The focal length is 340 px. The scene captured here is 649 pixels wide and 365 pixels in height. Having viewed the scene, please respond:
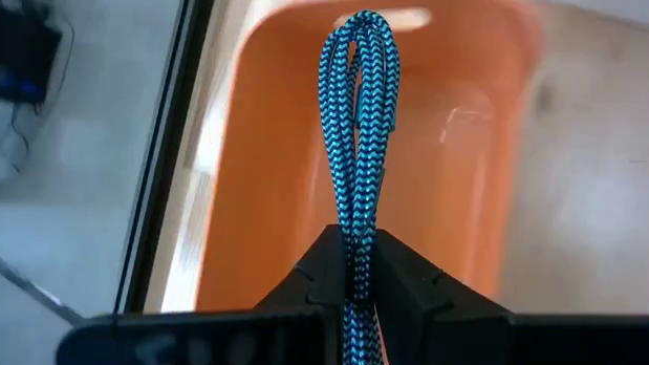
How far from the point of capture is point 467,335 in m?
0.04

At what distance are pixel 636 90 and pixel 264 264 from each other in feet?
0.75

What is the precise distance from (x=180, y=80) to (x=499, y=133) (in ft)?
0.85

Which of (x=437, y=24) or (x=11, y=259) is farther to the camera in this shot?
(x=11, y=259)

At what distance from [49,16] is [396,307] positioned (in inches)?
116.20

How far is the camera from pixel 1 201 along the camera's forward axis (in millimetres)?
2229

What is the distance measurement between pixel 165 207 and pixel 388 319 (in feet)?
0.91

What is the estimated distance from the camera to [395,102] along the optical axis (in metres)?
0.10

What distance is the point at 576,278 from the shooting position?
0.17 m

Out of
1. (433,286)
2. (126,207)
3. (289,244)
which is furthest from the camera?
(126,207)

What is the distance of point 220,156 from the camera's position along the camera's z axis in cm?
18.4

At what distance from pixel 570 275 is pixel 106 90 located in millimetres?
2203

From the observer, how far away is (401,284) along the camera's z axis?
2.78 inches

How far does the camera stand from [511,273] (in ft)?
0.61

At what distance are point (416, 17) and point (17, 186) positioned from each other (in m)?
2.82

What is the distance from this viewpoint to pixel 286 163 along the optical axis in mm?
227

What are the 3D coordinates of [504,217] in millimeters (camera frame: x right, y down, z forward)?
(102, 20, 189)

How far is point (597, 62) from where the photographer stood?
0.18 m

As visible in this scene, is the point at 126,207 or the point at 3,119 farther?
the point at 3,119

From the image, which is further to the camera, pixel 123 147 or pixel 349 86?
pixel 123 147

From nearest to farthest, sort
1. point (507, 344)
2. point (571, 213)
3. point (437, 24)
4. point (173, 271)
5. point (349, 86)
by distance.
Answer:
point (507, 344), point (349, 86), point (437, 24), point (571, 213), point (173, 271)

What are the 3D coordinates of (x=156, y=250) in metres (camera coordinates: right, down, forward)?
(-0.151, 0.061, 0.308)

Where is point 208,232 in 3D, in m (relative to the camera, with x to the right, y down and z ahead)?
(-0.062, 0.027, 0.183)
